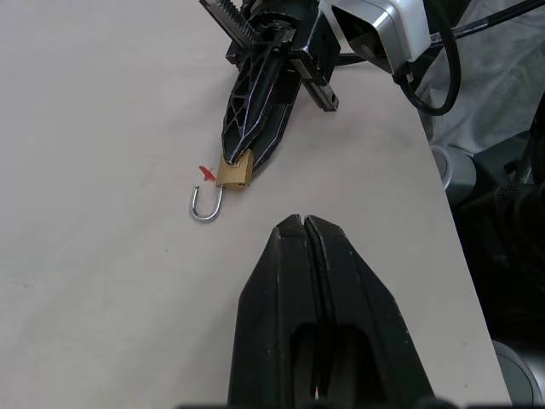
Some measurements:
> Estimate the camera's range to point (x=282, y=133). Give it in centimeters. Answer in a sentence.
The z-distance from the camera to point (x=282, y=133) is 20.6 cm.
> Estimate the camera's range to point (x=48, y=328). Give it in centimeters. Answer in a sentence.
The z-distance from the camera to point (x=48, y=328) is 14.9 cm.
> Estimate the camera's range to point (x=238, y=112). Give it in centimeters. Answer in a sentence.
The z-distance from the camera to point (x=238, y=112) is 18.9 cm.
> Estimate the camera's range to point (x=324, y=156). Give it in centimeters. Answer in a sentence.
The z-distance from the camera to point (x=324, y=156) is 20.8 cm.
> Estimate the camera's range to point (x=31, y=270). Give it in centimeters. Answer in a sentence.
The z-distance from the camera to point (x=31, y=270) is 16.3 cm.
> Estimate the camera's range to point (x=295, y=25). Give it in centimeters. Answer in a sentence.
The z-distance from the camera to point (x=295, y=25) is 18.8 cm.
